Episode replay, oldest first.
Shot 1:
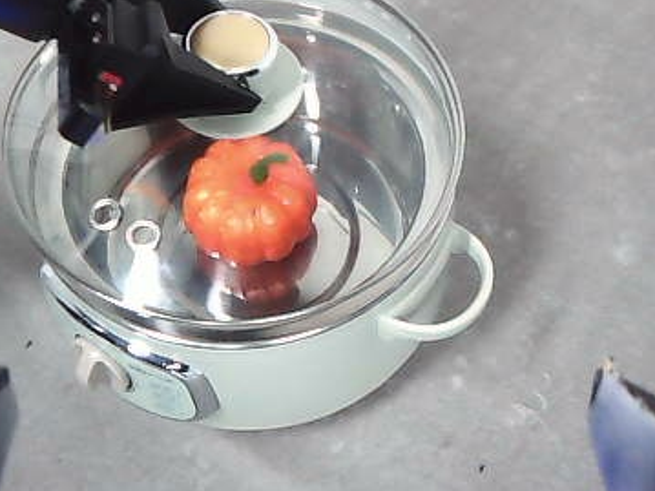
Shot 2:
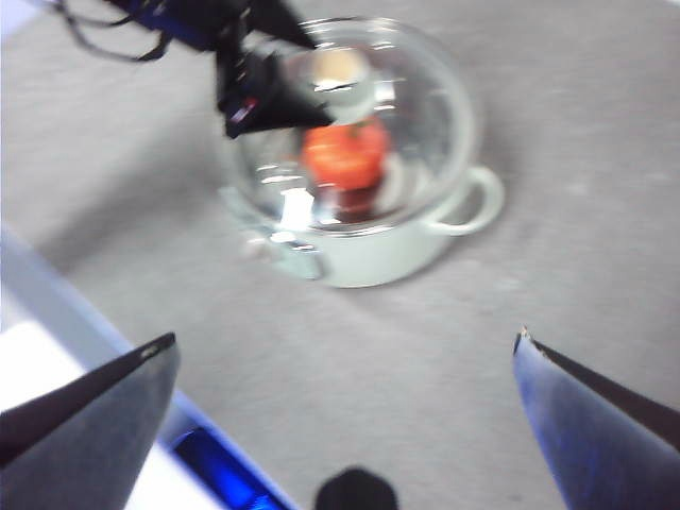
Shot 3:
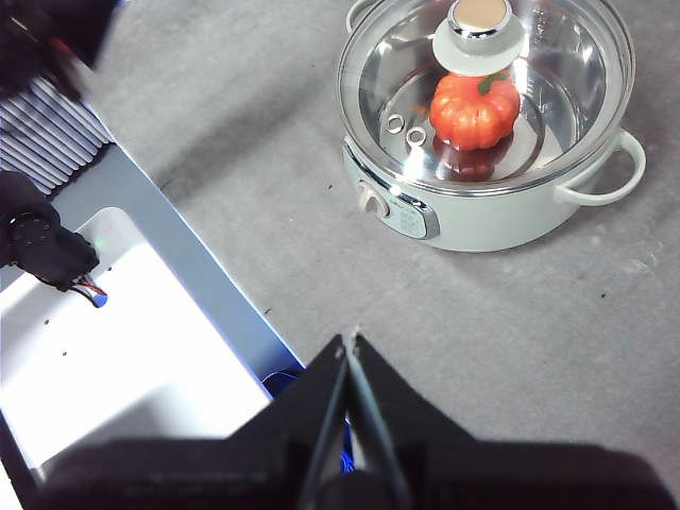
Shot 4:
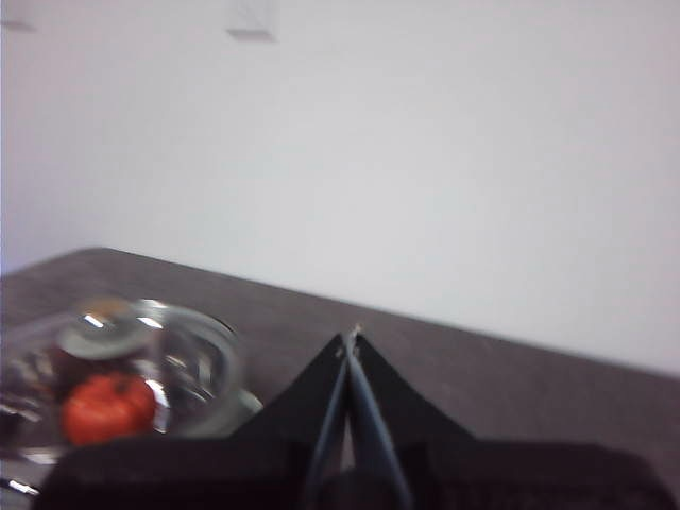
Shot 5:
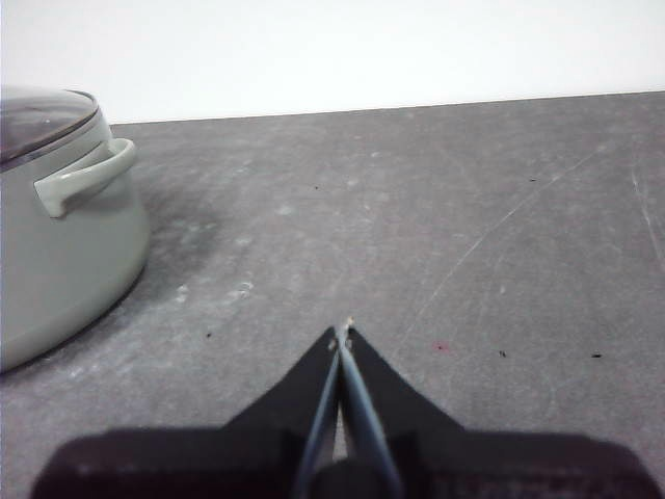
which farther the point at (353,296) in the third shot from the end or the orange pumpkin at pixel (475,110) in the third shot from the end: the point at (353,296) in the third shot from the end
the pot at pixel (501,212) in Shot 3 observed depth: 0.387 m
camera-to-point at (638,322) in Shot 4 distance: 0.726 m
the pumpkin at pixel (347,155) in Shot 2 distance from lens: 0.453 m
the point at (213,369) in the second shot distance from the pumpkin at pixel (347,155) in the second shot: 0.251 m
